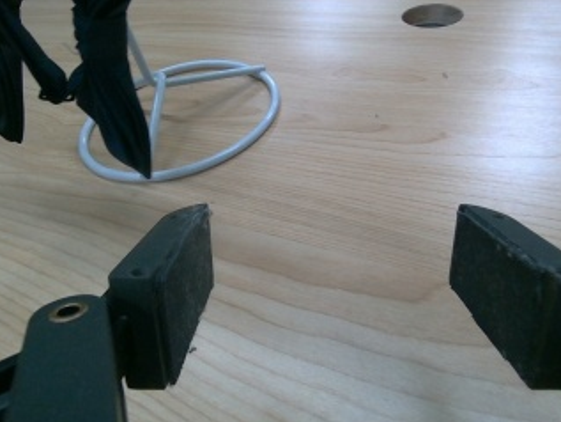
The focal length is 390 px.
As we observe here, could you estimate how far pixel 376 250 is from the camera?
0.547 ft

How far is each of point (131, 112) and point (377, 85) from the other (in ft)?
0.53

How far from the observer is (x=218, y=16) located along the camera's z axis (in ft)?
1.27

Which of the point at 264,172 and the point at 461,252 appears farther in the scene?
the point at 264,172

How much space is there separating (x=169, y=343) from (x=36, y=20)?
0.55m

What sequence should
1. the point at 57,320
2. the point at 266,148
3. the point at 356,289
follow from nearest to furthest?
1. the point at 57,320
2. the point at 356,289
3. the point at 266,148

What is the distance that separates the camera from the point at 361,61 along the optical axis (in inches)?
11.07

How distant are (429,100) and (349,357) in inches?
6.68

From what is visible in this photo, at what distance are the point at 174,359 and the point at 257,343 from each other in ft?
0.26

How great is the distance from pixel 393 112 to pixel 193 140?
0.12m

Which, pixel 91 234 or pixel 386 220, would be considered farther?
pixel 91 234

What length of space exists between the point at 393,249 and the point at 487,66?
167 mm

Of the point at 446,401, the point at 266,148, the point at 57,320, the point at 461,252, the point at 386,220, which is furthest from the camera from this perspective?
the point at 266,148

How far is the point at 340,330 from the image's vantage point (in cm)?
14.5

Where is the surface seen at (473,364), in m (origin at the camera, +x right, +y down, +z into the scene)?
(0.066, 0.053, 0.128)

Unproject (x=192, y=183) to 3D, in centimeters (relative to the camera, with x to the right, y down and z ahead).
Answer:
(-4.9, -1.5, 21.9)

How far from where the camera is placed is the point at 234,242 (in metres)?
0.18

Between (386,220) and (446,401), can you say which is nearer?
(446,401)

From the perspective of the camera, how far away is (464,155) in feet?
0.65

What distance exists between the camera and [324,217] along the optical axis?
18.5cm

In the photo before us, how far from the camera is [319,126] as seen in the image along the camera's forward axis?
0.23 metres

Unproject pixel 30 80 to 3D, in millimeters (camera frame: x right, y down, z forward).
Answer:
(-222, -116, 354)

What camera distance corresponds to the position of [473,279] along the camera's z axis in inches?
3.58
